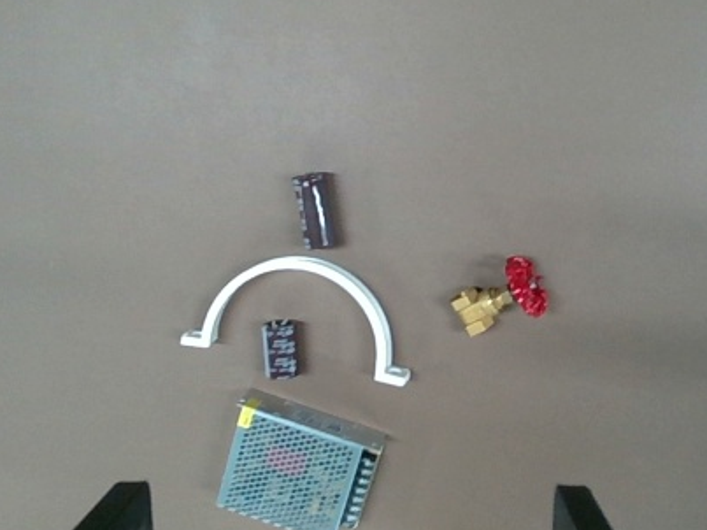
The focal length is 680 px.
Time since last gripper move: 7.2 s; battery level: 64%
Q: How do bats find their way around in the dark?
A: Many bats make high-pitched calls and listen for the echoes.
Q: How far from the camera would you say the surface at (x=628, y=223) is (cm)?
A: 54.2 centimeters.
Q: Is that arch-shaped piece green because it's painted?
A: It's white, not green
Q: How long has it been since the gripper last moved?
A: It has been 7.2 seconds since the gripper last moved.
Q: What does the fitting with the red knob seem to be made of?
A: Brass or a similar metal
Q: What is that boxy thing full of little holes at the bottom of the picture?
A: A power supply unit
